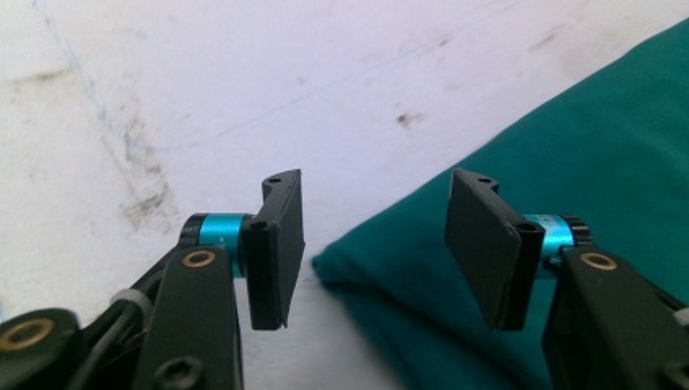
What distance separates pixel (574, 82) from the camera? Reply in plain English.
Somewhere near 206 millimetres.

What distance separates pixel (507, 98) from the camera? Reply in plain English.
Somewhere near 192 millimetres.

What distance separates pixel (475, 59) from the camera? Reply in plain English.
Somewhere near 209 millimetres.

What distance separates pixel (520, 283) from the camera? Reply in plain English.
Somewhere near 74 millimetres.

